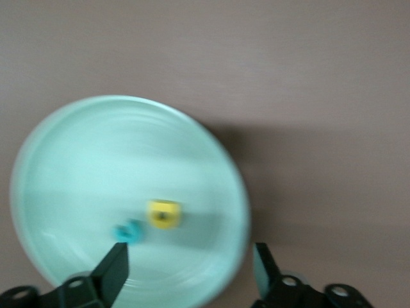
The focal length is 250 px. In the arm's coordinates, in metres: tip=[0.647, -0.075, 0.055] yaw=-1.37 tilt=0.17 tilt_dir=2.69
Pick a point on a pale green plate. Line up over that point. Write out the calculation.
Pale green plate: at (77, 155)
Where the gripper would land: (201, 213)
Error right in the image ≈ -0.110 m
Error up in the image ≈ 0.053 m
Image right, in the arm's axes = (cos(yaw), sin(yaw)) = (cos(-1.37), sin(-1.37)) = (0.199, -0.980)
Image up, in the arm's axes = (-sin(yaw), cos(yaw)) = (0.980, 0.199)
Move = error right × image right + error up × image up = -0.110 × (0.199, -0.980) + 0.053 × (0.980, 0.199) = (0.030, 0.118) m
Goal = tip + move = (0.647, -0.075) + (0.030, 0.118) = (0.677, 0.043) m
Length of the move = √(0.030² + 0.118²) = 0.122 m
Lined up before the move (within 0.02 m)? 0.122 ≥ 0.02, so no
